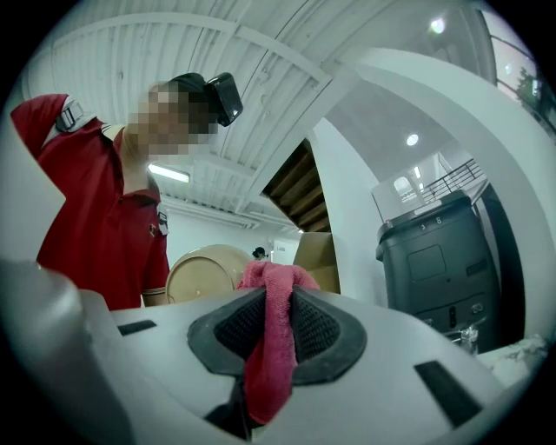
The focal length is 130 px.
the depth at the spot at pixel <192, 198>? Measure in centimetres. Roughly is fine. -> approximately 294 centimetres
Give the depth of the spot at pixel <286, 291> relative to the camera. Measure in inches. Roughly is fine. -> approximately 4 inches
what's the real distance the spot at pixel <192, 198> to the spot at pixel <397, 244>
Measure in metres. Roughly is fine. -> approximately 3.76 metres
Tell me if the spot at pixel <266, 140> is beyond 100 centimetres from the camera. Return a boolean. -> true
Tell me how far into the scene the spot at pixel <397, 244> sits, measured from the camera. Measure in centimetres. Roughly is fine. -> approximately 49 centimetres
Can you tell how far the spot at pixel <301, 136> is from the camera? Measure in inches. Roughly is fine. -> approximately 58 inches
